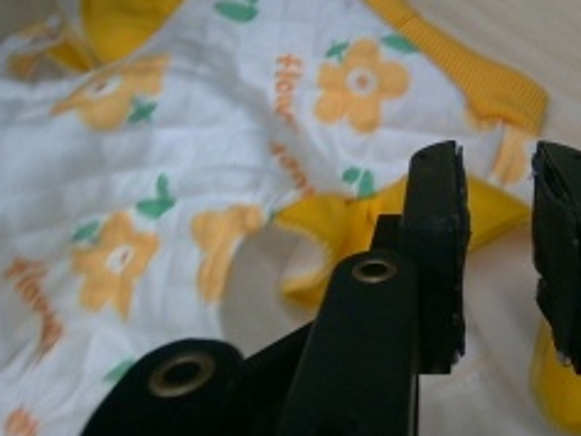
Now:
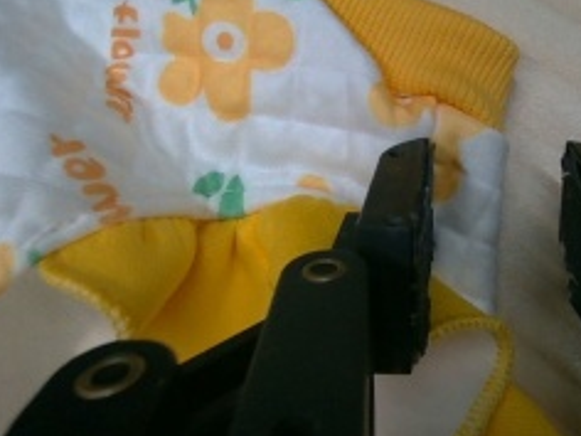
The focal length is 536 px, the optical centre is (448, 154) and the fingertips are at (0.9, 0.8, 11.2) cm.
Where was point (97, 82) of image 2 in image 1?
[272, 108]
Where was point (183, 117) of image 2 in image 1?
[331, 131]
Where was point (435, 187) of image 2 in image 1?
[470, 188]
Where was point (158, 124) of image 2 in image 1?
[314, 136]
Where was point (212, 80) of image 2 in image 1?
[353, 106]
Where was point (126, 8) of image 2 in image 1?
[291, 59]
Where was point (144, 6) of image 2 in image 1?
[305, 58]
